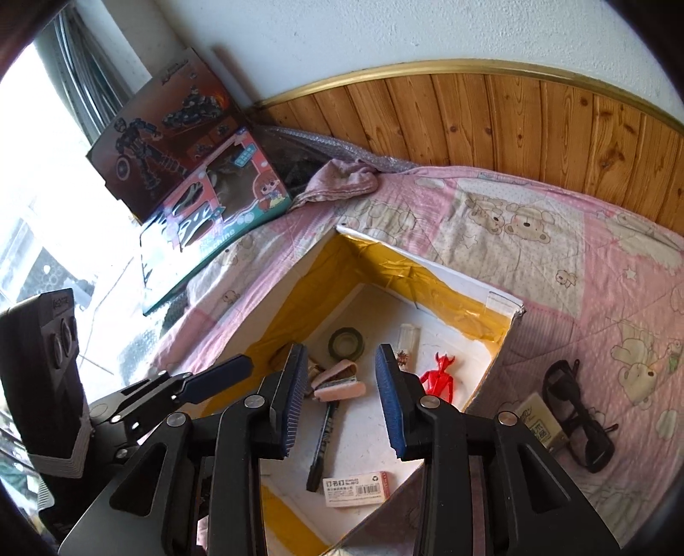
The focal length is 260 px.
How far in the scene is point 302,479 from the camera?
25.6 cm

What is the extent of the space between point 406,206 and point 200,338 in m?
0.468

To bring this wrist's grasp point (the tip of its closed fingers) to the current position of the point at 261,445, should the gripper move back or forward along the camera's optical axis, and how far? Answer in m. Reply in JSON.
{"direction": "back", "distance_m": 0.066}

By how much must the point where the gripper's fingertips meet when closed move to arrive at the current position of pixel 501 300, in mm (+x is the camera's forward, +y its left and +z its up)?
(55, -130, 23)

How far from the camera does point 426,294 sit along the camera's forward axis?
0.284 metres

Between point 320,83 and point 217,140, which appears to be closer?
point 320,83

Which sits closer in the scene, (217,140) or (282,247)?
(282,247)

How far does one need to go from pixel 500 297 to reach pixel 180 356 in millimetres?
545

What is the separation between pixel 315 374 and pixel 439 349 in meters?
0.152

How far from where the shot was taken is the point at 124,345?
1.778 feet

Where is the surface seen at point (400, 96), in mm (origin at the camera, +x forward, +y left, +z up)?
(384, -113, 340)

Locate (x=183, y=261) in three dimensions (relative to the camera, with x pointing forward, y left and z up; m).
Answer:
(0.542, 0.364, 0.050)

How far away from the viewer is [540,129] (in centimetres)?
27.3

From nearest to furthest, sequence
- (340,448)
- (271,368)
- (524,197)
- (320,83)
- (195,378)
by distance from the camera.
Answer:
(195,378)
(340,448)
(271,368)
(524,197)
(320,83)

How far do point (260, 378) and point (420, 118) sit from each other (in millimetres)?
508

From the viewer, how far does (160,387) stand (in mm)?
135

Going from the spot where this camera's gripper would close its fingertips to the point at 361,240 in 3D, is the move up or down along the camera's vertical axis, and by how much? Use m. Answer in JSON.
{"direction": "up", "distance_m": 0.083}

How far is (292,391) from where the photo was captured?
0.282ft

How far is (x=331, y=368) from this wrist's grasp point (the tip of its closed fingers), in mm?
188

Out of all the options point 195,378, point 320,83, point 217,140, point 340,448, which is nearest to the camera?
point 195,378

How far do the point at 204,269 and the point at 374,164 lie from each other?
438 millimetres

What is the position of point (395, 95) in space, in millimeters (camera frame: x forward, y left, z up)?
(387, -105, 346)

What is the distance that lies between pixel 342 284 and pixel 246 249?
0.250 metres

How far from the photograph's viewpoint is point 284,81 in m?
0.478

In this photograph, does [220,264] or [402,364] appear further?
[220,264]

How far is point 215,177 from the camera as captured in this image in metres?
0.575

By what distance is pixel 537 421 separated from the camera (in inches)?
6.89
